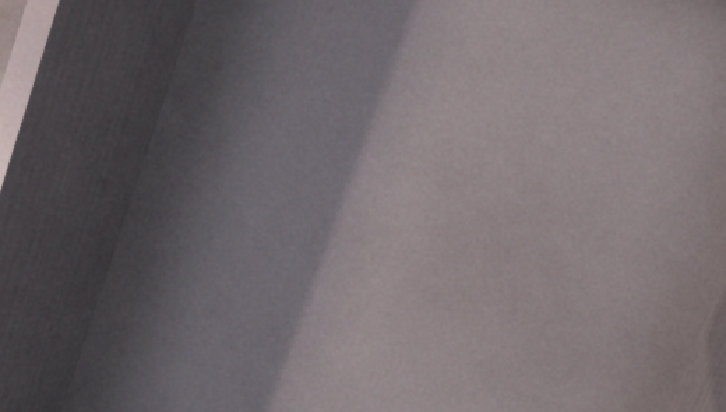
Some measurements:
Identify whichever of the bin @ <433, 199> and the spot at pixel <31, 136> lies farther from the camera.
The bin @ <433, 199>.
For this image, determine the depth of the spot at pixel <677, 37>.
20.5 cm, roughly.
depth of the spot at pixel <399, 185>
Estimated at 22.0 cm.
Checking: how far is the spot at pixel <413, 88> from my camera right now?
Close to 21.8 cm.
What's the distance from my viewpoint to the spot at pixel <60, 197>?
The spot at pixel <60, 197> sits about 19.5 cm away.
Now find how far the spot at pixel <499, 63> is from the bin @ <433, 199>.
Just about 4.0 cm.
